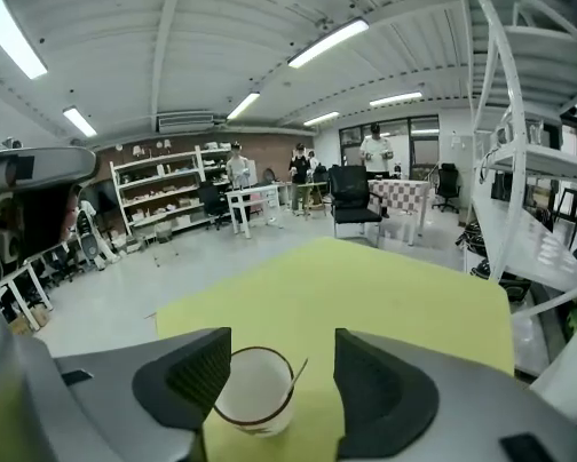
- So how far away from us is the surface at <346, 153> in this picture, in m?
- 5.505 meters
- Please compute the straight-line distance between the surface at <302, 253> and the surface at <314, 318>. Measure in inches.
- 11.2 inches
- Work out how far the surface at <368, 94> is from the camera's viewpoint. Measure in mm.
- 3315 millimeters
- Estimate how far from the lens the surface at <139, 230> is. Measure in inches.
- 123.7 inches
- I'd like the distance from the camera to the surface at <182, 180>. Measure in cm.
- 382.3 centimeters
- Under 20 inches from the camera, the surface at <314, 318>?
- yep
